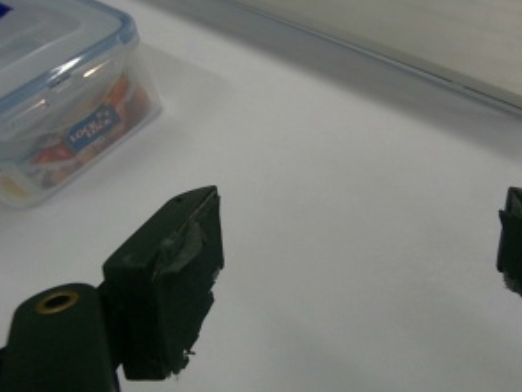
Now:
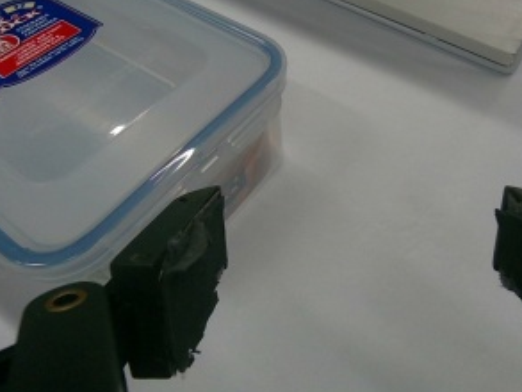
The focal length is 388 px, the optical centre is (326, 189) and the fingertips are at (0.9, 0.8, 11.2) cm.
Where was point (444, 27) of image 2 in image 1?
[470, 76]
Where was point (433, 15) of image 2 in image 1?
[459, 64]
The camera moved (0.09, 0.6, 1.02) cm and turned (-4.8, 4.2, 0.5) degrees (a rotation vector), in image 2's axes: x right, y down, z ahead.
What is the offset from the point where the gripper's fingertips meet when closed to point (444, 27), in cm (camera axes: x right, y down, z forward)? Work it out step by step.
In image 1: (470, 76)
Lens distortion: small
With the camera's turn undone = (470, 76) rotated by (4.8, -4.2, -0.5) degrees = (441, 42)
Shift in y = 42 - 27 = 15 px
Pixels from centre = 42 - 189 = -147 px
Depth = (focal length * move down - pixels from centre * move ahead) / shift = (388 * 0.6 - (-147) * 1.02) / 15 = (232.8 - (-149.94)) / 15 = 382.74 / 15 = 25.5 cm
Right of the camera ~ 7.8 cm
Down from the camera ~ -10.8 cm
Offset = (right, down, depth) - fingertips = (7.8, -10.8, 25.5) - (0.9, 0.8, 11.2) = (6.9, -11.6, 14.3) cm
Between the fingers? no
